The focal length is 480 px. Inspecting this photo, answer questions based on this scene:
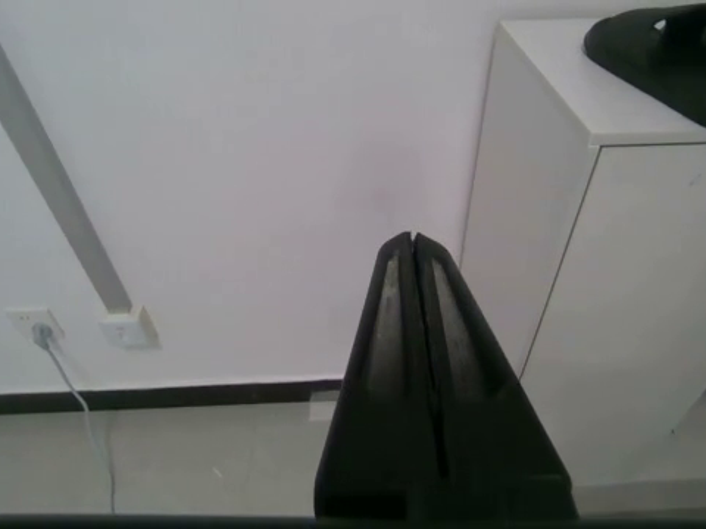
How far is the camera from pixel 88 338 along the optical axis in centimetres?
78.0

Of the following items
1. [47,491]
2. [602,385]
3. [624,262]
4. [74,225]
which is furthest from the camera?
[47,491]

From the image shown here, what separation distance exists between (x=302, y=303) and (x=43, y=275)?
36.4cm

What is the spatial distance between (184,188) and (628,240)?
1.618ft

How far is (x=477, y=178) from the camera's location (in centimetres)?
57.4

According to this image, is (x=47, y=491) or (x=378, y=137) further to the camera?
(x=47, y=491)

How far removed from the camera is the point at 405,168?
595 millimetres

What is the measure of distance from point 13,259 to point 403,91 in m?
0.568

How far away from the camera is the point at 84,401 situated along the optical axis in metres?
0.836

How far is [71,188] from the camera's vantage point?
59.9 centimetres

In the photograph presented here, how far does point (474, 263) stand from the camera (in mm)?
610

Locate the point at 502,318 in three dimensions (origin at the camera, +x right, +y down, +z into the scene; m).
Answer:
(0.158, 0.057, 0.502)

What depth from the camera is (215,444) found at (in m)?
0.857

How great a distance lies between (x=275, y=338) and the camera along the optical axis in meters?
0.795

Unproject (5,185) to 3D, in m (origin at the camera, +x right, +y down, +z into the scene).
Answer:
(-0.420, -0.095, 0.595)

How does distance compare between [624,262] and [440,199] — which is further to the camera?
[440,199]

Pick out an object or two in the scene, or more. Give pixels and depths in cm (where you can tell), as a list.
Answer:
- slanted cable duct [38,162]
- plugged cable [46,331]
- white cabinet [536,221]: 39.5 cm

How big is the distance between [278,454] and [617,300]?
2.127 ft
